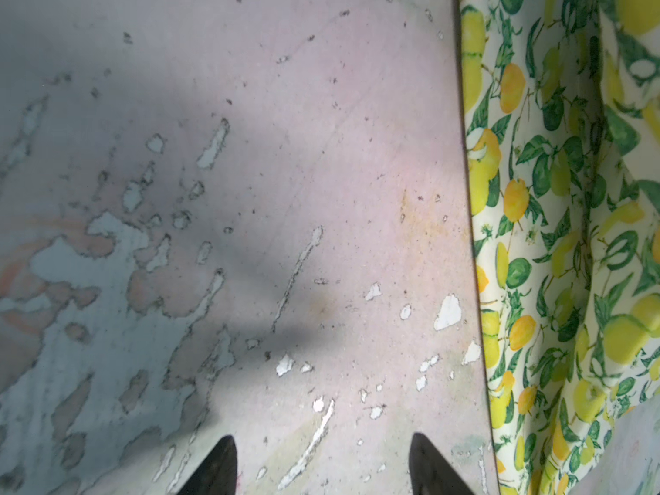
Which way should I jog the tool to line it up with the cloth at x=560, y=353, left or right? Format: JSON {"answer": "right"}
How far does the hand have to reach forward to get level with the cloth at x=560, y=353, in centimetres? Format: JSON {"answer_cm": 9.6}
